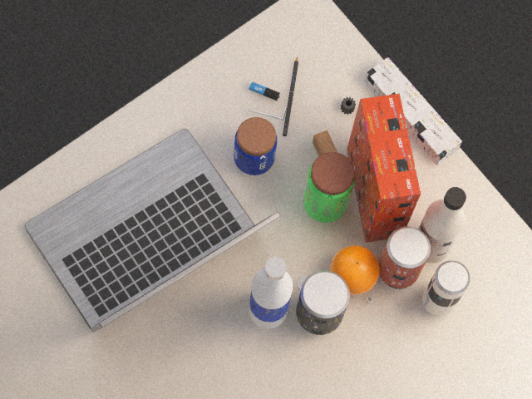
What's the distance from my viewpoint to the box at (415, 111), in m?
2.4 m, roughly.
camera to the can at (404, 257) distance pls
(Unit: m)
It's about 2.2 m away.
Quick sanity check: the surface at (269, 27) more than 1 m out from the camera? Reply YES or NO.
YES
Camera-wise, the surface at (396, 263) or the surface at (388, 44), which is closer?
The surface at (396, 263) is nearer.
